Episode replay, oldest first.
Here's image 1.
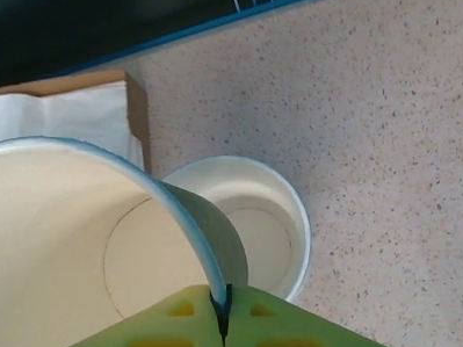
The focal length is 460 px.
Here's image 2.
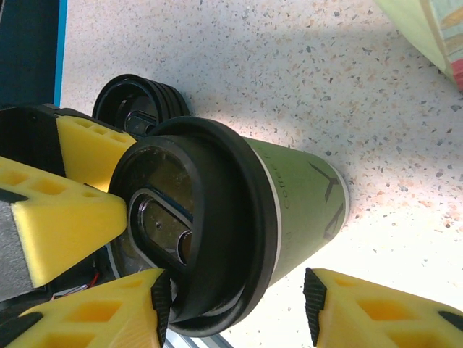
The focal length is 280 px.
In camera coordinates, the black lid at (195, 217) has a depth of 8 centimeters.
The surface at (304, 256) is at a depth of 13 centimeters.
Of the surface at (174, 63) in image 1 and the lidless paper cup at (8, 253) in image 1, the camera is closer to the lidless paper cup at (8, 253) in image 1.
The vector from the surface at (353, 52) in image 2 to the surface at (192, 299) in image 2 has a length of 17 centimeters.
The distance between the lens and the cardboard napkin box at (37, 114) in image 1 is 43 centimeters.
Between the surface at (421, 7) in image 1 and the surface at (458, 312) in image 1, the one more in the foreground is the surface at (458, 312) in image 1.
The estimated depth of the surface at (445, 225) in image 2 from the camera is 15 centimeters.
